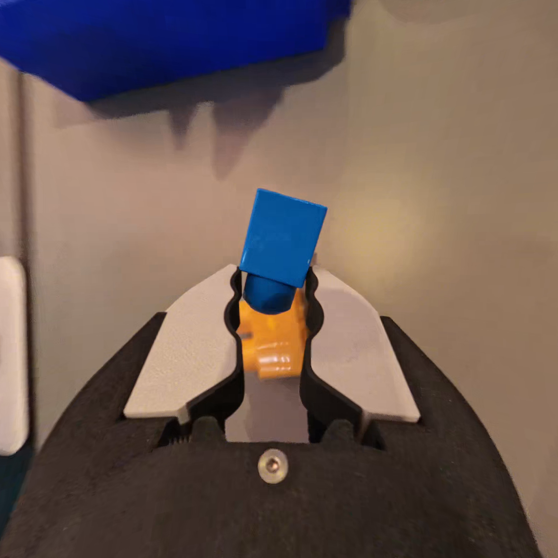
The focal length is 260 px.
Which one is closer up, the blue block at <283, 238> or the yellow block at <273, 341>? Return JSON.

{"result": "blue block"}

Where along the depth axis is point <73, 178>, counting from the camera, in cm? Roughly is fine. Return JSON.

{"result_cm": 28}

If I'm looking through this camera, how far away is point <436, 314>, in cm? Roughly is fine. Return JSON.

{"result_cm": 20}

What distance separates point <302, 260> from the camera, in cm? Roughly is fine. Return JSON.

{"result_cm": 12}

Find the depth of point <52, 31>. Give it in cm. Roughly is fine. Return JSON.

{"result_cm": 19}

Say how far the yellow block at <273, 341> is from the blue block at <283, 238>. Give it in cm. Roughly is fine. Return JSON.

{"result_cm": 11}

If you measured straight from point <302, 260> to point <293, 420> with a ruler, what would you get, in cm? Roughly is fine. Return JSON.

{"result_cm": 17}

